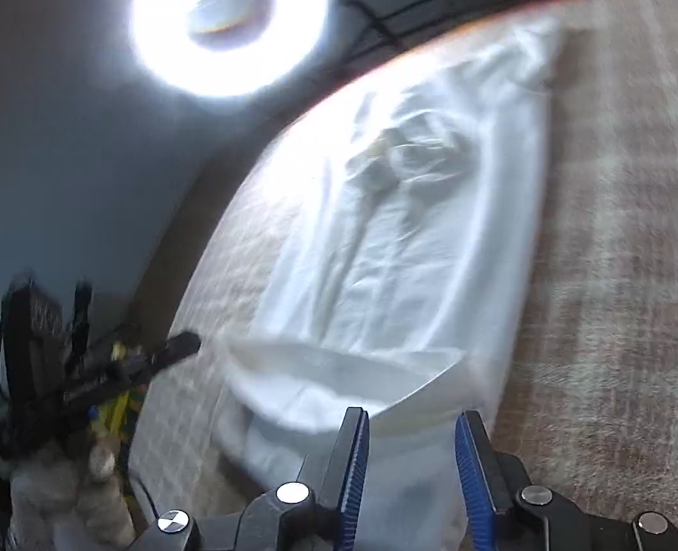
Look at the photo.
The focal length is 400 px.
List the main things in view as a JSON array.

["white cloth", "gripper jaws", "bright ring-shaped light", "checked surface", "black mechanical arm"]

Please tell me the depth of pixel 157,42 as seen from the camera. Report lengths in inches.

18.2

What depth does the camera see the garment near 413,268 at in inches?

8.6

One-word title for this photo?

Fabric

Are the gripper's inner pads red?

No, they're blue.

